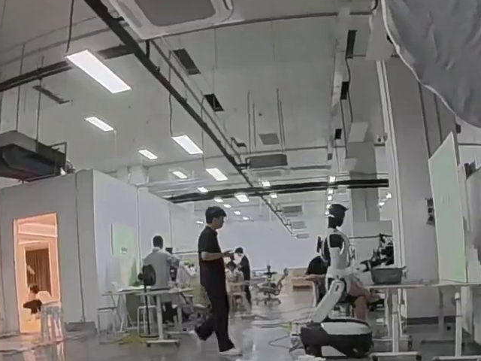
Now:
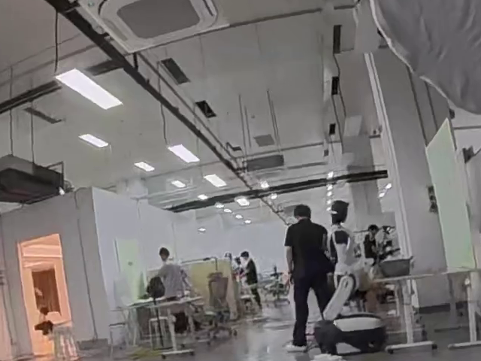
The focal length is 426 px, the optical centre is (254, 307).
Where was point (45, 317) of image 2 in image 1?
[35, 296]
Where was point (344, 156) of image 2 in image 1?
[347, 162]
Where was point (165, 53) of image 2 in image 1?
[178, 43]
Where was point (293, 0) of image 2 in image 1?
[310, 2]
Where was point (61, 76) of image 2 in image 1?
[72, 56]
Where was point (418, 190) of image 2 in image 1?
[417, 202]
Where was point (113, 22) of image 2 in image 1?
[128, 7]
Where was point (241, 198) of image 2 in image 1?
[241, 194]
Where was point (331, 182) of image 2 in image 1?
[331, 186]
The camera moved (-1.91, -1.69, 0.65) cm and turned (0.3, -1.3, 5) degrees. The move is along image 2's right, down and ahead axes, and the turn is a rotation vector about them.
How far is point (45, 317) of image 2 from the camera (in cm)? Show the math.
In image 1: (35, 296)
Lens distortion: too large to triangulate
Estimated depth ≈ 743.5 cm
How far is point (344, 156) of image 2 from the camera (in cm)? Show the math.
In image 1: (347, 162)
Lens distortion: too large to triangulate
Estimated depth ≈ 745.9 cm
